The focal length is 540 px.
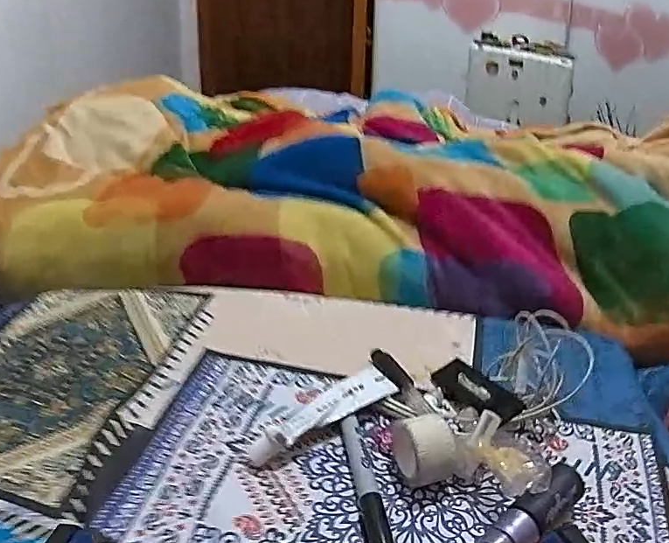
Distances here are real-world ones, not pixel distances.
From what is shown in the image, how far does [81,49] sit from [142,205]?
170.9 centimetres

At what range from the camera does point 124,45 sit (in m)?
2.13

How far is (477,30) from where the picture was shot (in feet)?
6.35

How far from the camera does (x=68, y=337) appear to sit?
411 millimetres

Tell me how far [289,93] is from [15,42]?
1.00m

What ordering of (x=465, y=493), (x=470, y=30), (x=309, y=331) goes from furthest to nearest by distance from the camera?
(x=470, y=30), (x=309, y=331), (x=465, y=493)

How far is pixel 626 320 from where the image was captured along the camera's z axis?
46.0 cm

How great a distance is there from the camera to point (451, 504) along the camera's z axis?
0.27 meters

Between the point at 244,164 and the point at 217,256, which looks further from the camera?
the point at 244,164

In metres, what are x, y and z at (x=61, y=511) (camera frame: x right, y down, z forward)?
(-0.156, 0.129, 0.253)

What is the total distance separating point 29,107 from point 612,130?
5.568 ft

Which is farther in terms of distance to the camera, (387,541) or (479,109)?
(479,109)

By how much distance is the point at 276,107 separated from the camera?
3.566 feet

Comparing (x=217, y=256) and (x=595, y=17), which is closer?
(x=217, y=256)

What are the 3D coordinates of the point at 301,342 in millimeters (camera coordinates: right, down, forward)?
(-25, 52, 396)

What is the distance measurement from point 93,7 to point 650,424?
2.24m

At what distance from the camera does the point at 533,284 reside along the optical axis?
465 mm

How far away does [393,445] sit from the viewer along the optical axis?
0.29m

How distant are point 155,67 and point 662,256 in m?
2.54

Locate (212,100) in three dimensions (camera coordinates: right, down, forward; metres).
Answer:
(-0.224, -0.332, 0.972)

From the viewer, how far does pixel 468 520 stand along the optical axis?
258 mm

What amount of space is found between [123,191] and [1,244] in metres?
0.16

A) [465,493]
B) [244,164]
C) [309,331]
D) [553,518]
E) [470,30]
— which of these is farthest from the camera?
[470,30]
